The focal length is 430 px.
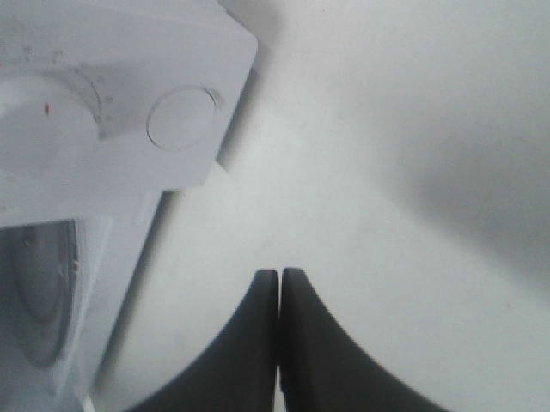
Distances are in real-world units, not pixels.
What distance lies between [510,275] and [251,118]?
5.75 inches

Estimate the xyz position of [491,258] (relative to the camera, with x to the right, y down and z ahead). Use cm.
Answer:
(7.4, 2.4, 14.9)

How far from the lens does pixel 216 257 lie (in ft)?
0.880

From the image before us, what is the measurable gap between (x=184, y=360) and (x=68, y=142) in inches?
7.98

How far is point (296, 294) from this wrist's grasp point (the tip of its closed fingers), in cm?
2.1

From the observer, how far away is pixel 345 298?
19.7 cm

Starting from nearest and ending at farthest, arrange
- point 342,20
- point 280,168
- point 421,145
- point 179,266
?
point 421,145
point 342,20
point 280,168
point 179,266

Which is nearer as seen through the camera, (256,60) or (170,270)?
(256,60)

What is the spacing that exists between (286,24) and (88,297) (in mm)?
227

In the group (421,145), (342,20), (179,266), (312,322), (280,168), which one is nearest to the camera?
(312,322)

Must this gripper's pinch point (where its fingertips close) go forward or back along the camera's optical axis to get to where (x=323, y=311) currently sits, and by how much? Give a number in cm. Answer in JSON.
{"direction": "back", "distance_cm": 2.6}

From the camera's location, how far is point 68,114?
0.150 m

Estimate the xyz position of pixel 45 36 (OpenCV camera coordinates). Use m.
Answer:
(-0.077, -0.051, 0.145)

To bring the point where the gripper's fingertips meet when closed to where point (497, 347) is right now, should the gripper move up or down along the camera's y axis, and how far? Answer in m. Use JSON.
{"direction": "down", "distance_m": 0.023}

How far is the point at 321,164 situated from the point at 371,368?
0.443ft

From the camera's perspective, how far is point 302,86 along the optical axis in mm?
207

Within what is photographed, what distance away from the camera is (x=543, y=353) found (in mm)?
139

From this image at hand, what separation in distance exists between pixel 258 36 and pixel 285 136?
2.22 inches

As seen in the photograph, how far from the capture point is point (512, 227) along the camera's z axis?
0.143 m

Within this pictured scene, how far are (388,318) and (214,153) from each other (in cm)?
12.0

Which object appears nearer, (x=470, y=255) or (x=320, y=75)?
(x=470, y=255)

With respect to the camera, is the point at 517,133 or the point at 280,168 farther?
the point at 280,168

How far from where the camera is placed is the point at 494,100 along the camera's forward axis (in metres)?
0.144

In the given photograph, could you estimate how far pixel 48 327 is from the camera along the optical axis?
359mm

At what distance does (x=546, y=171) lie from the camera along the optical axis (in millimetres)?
135

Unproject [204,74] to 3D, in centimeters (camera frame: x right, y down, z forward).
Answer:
(-3.2, -5.2, 19.3)

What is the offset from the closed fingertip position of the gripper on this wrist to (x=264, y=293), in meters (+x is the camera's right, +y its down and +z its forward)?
(-0.003, -0.007, -0.020)
